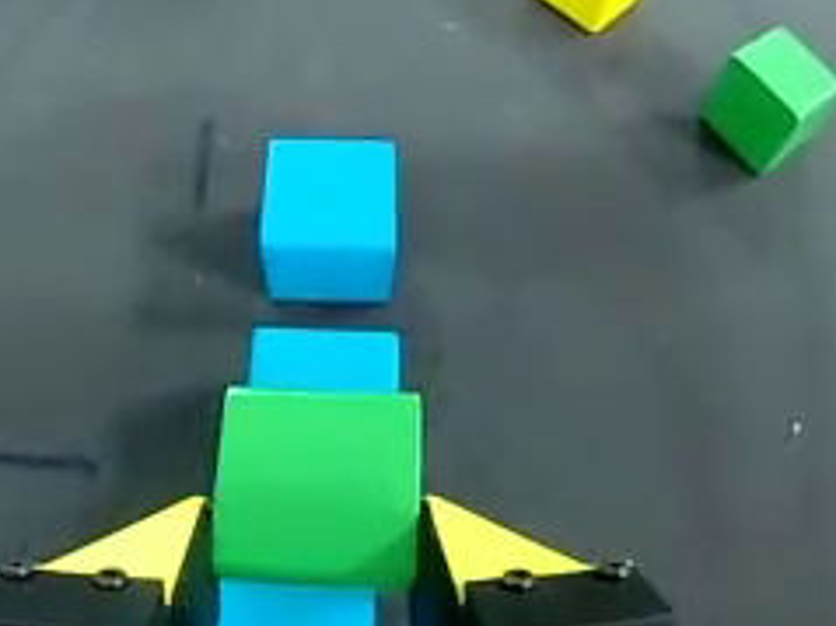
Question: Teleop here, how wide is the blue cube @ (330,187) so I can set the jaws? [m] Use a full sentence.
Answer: The blue cube @ (330,187) has a width of 0.030 metres.

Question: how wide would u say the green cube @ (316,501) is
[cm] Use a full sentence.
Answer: Measured across, the green cube @ (316,501) comes to 2.9 centimetres.

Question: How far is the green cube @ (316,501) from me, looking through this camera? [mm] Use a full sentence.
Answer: The range from the camera to the green cube @ (316,501) is 99 millimetres.

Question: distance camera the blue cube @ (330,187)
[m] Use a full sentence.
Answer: In camera coordinates, the blue cube @ (330,187) has a depth of 0.169 metres.

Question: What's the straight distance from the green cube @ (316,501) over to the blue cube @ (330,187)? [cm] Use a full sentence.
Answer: The real-world distance between the green cube @ (316,501) and the blue cube @ (330,187) is approximately 8.5 centimetres.

